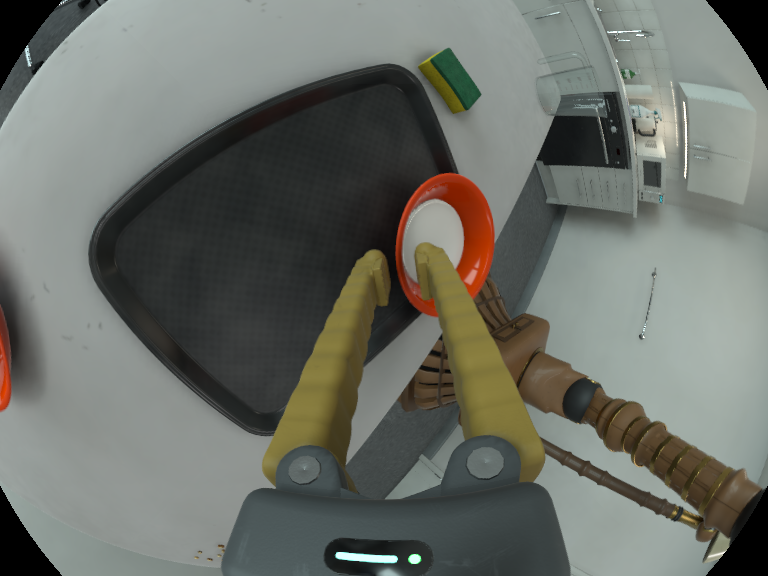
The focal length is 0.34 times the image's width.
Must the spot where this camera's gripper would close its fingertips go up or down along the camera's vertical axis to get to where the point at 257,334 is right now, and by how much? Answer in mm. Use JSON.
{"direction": "down", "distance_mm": 58}

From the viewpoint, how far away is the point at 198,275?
0.172 metres

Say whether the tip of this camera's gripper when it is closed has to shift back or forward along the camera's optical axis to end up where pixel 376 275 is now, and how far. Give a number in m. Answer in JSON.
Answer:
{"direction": "back", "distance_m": 0.034}

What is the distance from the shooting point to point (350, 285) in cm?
18.0

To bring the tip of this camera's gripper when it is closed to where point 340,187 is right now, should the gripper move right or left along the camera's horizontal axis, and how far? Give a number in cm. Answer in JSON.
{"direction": "left", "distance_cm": 5.6}

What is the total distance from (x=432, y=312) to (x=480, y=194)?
144 millimetres

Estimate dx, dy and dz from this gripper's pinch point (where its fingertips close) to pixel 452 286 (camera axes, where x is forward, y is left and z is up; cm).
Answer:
(-8.4, -2.4, -1.5)

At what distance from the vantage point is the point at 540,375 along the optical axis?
676 mm

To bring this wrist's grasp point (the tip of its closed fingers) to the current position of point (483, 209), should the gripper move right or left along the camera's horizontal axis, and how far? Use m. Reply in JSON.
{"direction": "right", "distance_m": 0.100}

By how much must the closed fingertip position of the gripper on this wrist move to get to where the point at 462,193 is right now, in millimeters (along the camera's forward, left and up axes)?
(35, -71, 89)

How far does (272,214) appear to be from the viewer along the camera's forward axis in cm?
19.6

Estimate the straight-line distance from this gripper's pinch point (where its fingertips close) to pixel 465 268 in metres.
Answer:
0.118

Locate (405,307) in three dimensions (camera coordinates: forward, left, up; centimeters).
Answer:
(29.7, -2.5, -2.2)

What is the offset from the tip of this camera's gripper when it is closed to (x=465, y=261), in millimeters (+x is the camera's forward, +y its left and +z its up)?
(82, -86, 17)

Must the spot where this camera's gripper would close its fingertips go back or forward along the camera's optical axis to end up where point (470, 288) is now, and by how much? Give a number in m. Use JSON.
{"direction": "forward", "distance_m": 0.070}

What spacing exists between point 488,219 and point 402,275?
0.142 m

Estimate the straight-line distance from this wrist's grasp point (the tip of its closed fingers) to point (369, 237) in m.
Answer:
0.050

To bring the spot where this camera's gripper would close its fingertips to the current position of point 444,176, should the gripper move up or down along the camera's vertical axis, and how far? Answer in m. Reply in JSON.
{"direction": "up", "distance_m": 0.092}

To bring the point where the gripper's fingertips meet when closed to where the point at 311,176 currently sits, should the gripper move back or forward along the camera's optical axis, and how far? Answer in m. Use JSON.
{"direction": "back", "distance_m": 0.026}

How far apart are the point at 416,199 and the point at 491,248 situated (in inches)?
5.33
